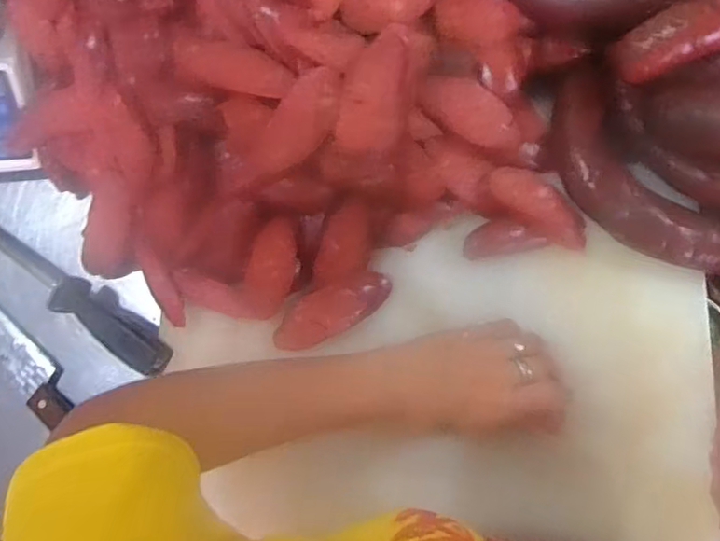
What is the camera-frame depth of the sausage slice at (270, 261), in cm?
47.7
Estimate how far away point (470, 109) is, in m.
0.444
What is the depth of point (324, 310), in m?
0.477
